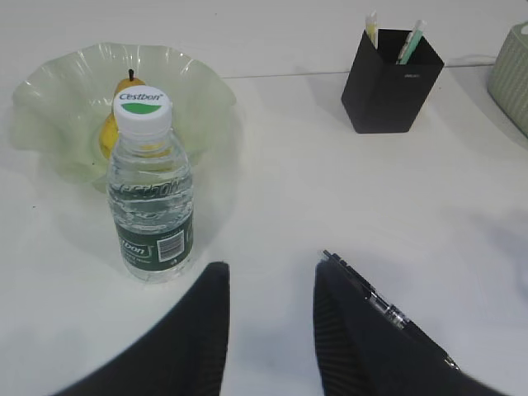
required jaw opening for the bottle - 2.1 in
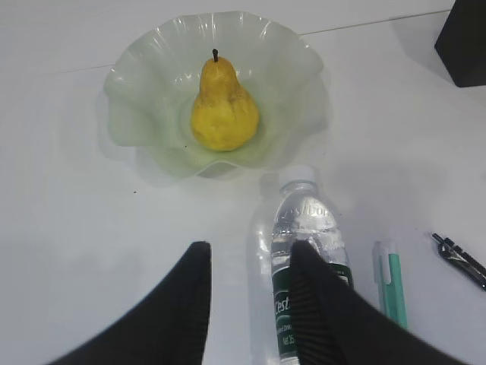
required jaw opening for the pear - 2.3 in
